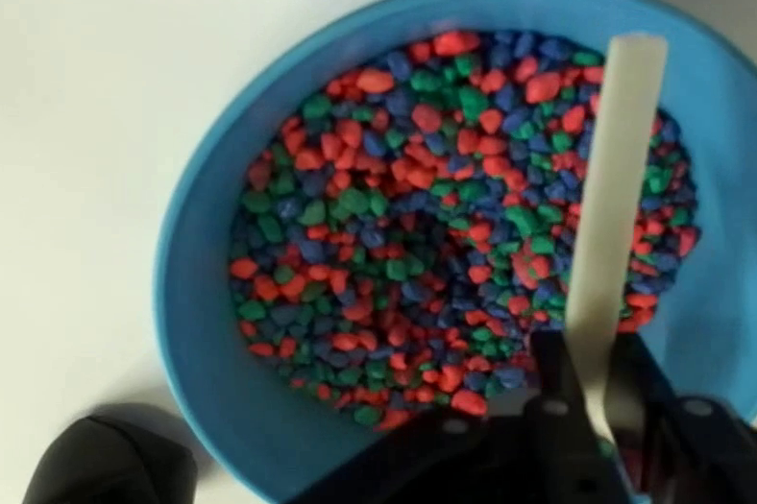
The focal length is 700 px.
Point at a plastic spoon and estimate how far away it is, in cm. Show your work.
Position in the image: (611, 207)
Edges: (578, 230), (632, 238)
Size in the image = √((632 − 578)² + (238 − 230)²) = 55 px
Real size ≈ 1.2 cm
Distance = focal length × real size / size in the image = 700 × 1.2 / 55 = 15.3 cm
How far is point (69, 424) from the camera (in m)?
0.265
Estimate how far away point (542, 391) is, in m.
0.143
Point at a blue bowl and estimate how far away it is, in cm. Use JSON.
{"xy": [746, 207], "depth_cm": 19.8}
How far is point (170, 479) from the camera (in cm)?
25.1
